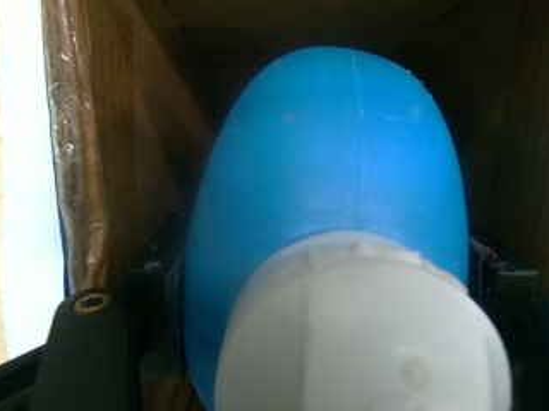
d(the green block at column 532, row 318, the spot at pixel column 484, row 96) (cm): not found
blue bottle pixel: column 331, row 180
